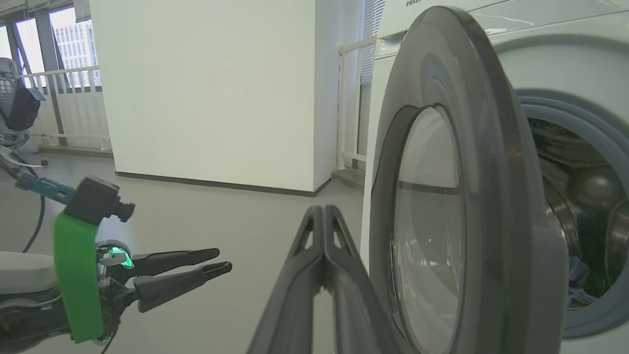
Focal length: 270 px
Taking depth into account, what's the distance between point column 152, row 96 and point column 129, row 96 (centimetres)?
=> 18.9 cm
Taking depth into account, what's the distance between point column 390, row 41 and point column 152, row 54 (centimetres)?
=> 183.6 cm
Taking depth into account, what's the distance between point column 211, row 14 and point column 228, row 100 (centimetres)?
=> 51.1 cm
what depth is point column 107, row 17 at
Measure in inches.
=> 67.3 in
